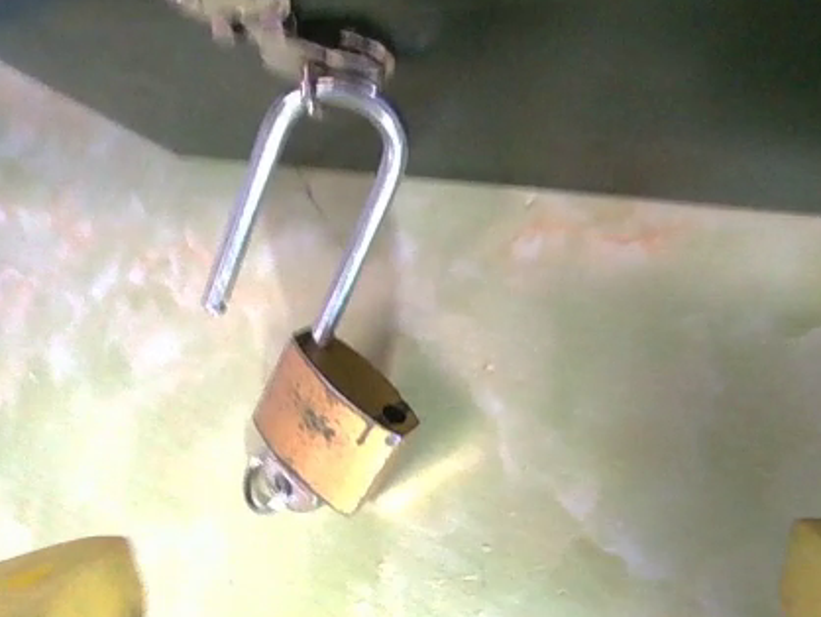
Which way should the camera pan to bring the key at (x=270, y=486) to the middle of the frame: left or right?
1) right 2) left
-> 2)
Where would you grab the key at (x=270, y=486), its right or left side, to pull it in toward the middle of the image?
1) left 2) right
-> 2)
